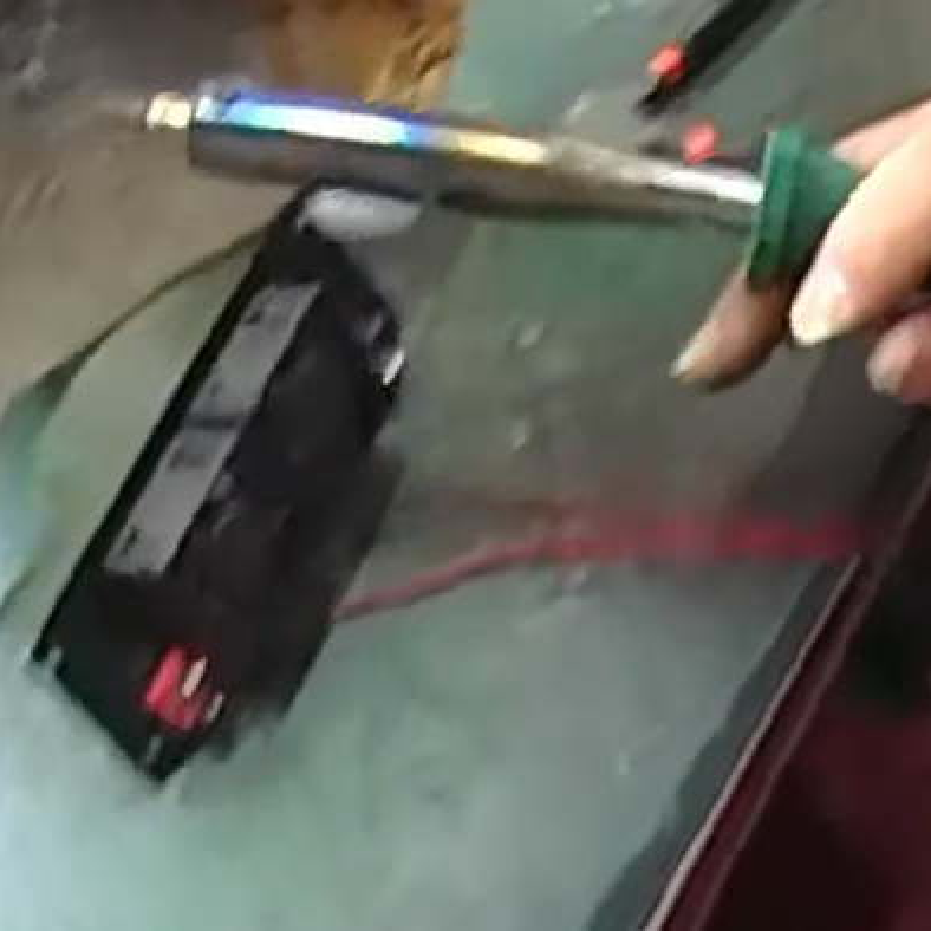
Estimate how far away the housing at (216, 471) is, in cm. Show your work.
Edges: (381, 291), (120, 750)
True span ≈ 12.5 cm
Apparent span = √((381 − 120)² + (750 − 291)²) = 528 px
Focal length ≈ 1730 px
Distance from the camera = focal length × true span ÷ apparent span = 1730 × 12.5 ÷ 528 = 41.0 cm
